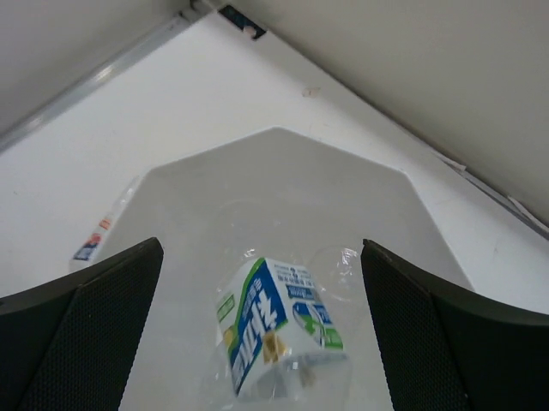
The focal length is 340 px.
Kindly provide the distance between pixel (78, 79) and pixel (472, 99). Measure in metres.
0.665 m
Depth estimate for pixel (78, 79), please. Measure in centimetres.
62.4 cm
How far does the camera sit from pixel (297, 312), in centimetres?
20.8 cm
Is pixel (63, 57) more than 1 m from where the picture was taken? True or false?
False
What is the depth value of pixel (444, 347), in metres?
0.077 m
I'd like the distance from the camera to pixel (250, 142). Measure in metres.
0.217 m
